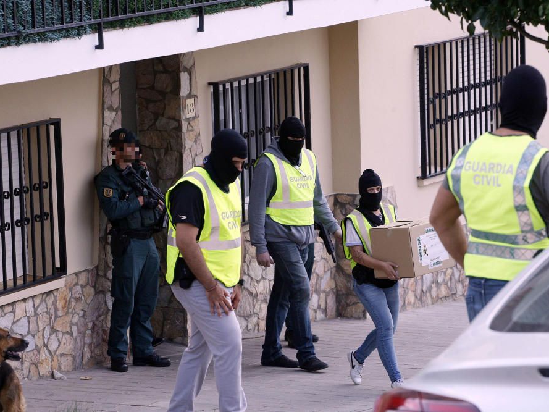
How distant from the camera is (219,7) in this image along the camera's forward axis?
61.0 feet

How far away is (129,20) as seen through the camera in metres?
16.8

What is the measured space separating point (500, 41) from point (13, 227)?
13.3 ft

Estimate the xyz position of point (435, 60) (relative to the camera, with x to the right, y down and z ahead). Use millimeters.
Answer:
(1953, -1765, 26326)

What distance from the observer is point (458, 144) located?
90.3ft

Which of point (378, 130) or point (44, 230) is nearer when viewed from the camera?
point (44, 230)

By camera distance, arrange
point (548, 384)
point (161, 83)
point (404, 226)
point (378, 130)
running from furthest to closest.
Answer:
point (378, 130), point (161, 83), point (404, 226), point (548, 384)

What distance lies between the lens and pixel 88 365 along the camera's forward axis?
18.0 m

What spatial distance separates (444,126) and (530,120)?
56.1 ft

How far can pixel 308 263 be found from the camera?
18.0m

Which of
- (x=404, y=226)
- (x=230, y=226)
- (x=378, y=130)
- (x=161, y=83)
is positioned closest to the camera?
(x=230, y=226)

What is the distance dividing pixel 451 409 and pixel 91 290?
11.9 m

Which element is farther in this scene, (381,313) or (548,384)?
(381,313)

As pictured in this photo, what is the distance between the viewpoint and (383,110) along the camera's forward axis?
24108 mm

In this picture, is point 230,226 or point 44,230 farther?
point 44,230

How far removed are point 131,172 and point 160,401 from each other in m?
2.77

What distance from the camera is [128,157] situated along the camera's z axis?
1744 centimetres

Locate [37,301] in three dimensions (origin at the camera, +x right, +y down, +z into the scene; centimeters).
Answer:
(-186, 74, 1696)

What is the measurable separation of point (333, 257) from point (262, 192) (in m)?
2.00

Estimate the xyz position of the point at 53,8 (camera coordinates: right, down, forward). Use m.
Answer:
(-1.59, -1.42, 15.55)

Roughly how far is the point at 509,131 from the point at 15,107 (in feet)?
24.5

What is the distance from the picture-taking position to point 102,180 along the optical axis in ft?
57.3

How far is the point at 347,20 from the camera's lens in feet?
71.0
